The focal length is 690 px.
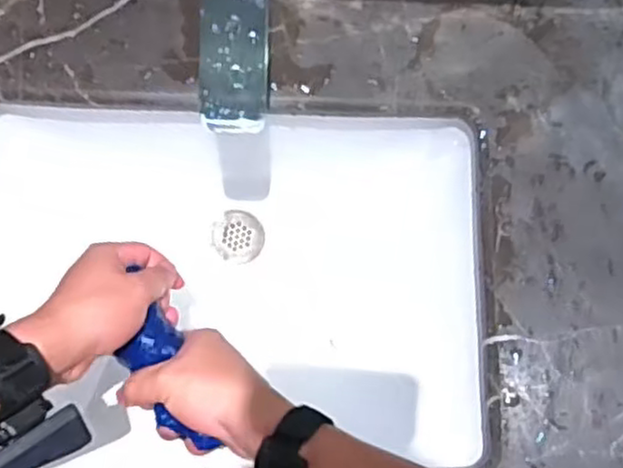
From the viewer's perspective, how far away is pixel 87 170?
0.738m

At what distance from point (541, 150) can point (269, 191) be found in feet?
0.960

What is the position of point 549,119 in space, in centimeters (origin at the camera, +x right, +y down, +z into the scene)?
(21.5, -10.2, 63.7)

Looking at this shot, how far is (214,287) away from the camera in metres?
0.759

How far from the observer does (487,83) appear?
2.099ft

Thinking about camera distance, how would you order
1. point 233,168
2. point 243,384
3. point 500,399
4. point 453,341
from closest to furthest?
point 243,384 < point 500,399 < point 453,341 < point 233,168

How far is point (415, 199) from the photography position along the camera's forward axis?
0.726m

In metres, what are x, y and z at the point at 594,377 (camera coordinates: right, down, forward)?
(0.247, 0.126, 0.590)

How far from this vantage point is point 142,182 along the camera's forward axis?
29.92 inches

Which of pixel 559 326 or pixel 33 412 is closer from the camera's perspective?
pixel 33 412

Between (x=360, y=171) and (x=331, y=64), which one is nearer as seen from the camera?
(x=331, y=64)

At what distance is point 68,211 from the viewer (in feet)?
2.386

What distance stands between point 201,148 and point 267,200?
9.2cm

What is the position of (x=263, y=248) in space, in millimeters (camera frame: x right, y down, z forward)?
(-53, 17, 777)

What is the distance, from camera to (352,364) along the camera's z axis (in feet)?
2.293

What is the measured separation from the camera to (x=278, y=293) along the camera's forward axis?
0.758m

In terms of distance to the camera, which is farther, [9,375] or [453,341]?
[453,341]

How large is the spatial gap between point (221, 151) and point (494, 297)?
0.317m

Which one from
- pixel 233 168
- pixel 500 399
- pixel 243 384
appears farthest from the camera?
pixel 233 168

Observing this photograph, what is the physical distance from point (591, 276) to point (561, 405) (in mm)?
117

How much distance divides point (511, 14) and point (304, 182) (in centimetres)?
26.5

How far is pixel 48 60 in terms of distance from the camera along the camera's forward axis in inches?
23.69

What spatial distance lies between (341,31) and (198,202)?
250 mm
